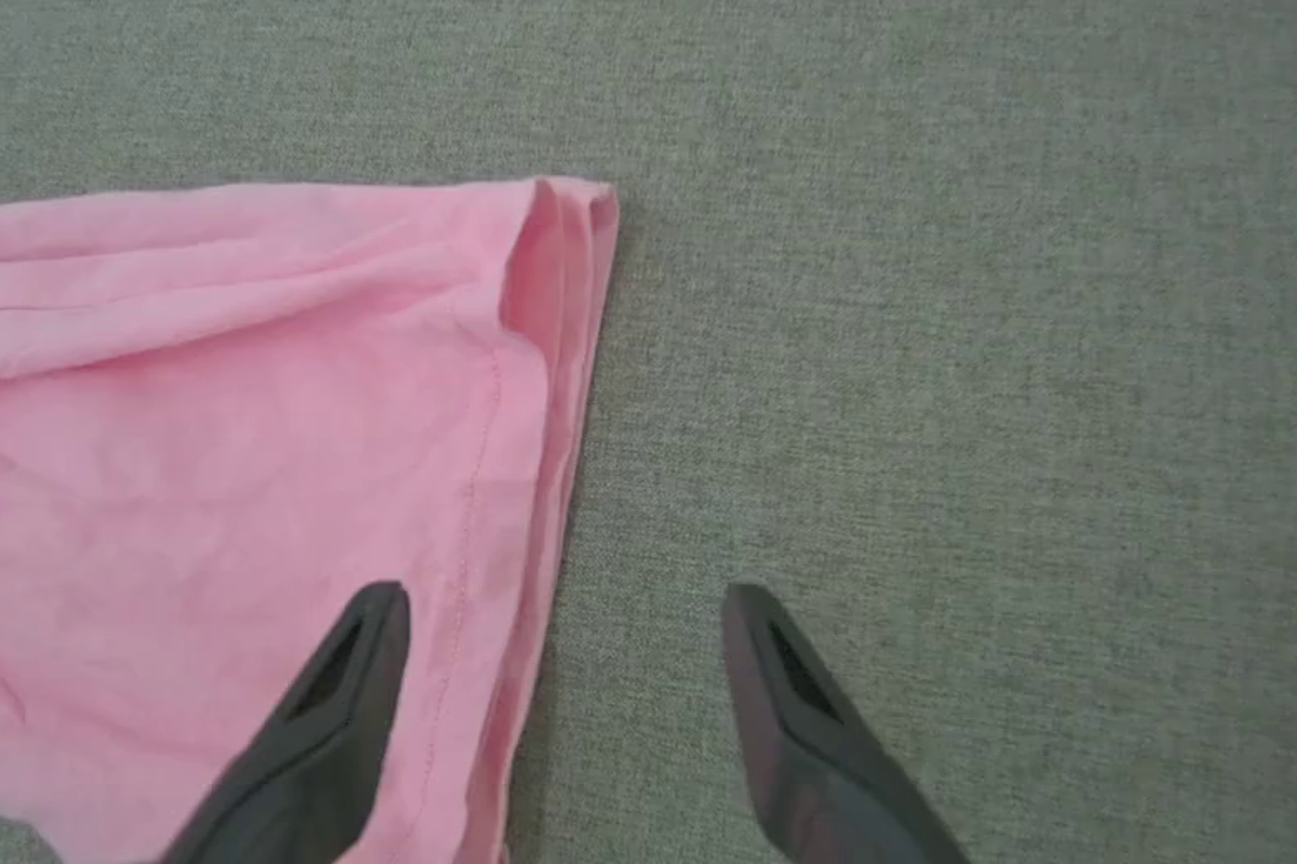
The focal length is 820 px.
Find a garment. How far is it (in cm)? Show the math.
Pixel: (89, 473)
Edge pixels: (62, 200), (62, 861)
Apparent size = 861 - 200 = 661 px
Actual size ~ 16.8 cm
Distance = focal length * actual size / apparent size = 820 * 16.8 / 661 = 20.8 cm
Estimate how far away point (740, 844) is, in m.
0.168
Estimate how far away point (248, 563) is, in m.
0.193
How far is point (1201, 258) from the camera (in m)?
0.173
